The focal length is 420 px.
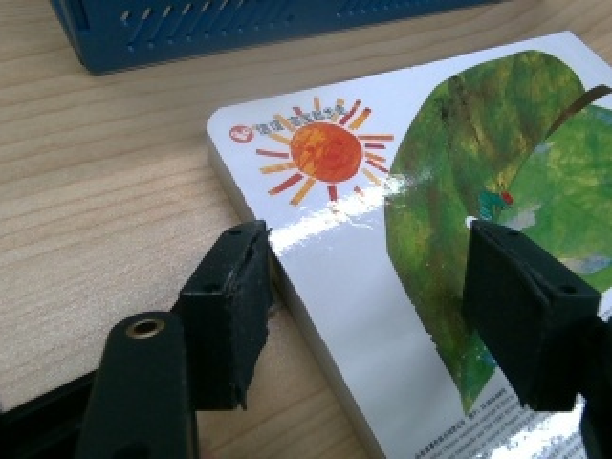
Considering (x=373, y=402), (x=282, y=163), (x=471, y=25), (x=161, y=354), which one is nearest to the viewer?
(x=161, y=354)

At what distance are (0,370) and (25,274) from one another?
0.073ft

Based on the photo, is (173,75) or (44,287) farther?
(173,75)

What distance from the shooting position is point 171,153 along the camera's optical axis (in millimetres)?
128

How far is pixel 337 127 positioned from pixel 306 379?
71 mm

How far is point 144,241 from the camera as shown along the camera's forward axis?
11.2 centimetres

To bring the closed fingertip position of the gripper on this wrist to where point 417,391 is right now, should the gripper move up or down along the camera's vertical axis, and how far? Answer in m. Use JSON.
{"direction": "down", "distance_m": 0.026}

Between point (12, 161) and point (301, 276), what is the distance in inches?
3.44

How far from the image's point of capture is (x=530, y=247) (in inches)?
3.11

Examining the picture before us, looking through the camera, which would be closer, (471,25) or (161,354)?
(161,354)

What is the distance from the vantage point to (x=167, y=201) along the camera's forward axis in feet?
0.391

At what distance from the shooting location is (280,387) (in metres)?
0.099

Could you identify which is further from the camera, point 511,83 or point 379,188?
point 511,83

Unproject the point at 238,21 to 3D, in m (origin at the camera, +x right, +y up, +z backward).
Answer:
(-0.024, 0.073, -0.148)

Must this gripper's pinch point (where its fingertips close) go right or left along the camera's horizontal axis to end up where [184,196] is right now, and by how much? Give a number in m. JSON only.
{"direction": "left", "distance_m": 0.050}

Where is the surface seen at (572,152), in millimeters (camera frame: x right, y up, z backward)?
(95, 28, -142)

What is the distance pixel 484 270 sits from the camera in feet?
0.275

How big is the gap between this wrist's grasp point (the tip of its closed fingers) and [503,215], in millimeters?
42

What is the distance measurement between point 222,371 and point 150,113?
0.095 meters

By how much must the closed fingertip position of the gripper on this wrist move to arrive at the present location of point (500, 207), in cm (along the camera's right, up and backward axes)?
(4.0, 1.4, -0.3)

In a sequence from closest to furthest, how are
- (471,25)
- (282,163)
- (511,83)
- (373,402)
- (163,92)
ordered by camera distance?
(373,402) → (282,163) → (163,92) → (511,83) → (471,25)

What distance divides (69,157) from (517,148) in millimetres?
140

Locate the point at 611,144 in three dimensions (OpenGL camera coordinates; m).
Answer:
(0.116, 0.032, -0.151)

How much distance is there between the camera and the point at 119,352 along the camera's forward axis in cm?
6.1

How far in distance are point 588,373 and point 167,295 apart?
0.090 meters

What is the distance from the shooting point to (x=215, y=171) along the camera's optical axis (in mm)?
122

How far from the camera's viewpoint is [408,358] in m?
0.087
